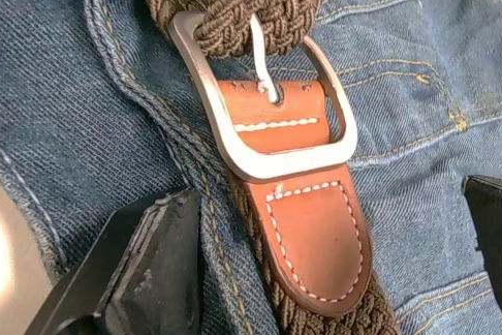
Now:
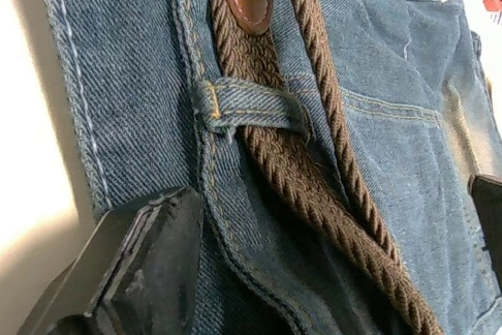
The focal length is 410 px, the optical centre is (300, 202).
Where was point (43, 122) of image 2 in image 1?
out of view
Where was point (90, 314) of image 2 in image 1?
on the gripper
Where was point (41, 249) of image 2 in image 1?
out of view
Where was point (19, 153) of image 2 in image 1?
out of view
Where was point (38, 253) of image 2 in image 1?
out of view
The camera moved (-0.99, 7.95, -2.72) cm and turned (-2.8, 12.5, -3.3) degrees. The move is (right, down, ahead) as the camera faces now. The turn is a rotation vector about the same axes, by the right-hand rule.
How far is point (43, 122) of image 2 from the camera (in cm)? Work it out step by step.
In image 1: out of view, so can't triangulate
Depth by eye ≈ 8.9 cm
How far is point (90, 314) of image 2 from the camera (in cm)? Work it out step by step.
In image 1: it moves with the camera, so can't triangulate
Depth by eye ≈ 5.6 cm
